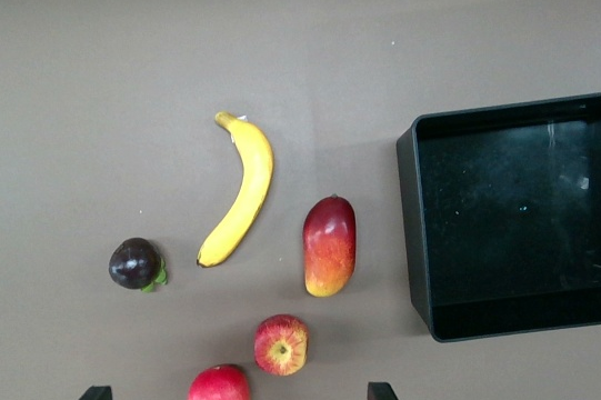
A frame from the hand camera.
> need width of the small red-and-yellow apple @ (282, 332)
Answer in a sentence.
The small red-and-yellow apple @ (282, 332) is approximately 6.1 cm in width.
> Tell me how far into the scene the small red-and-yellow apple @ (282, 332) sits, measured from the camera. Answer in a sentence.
Along the camera's viewing axis, the small red-and-yellow apple @ (282, 332) is 50.4 cm out.
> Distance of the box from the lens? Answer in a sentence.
The box is at a depth of 53.7 cm.
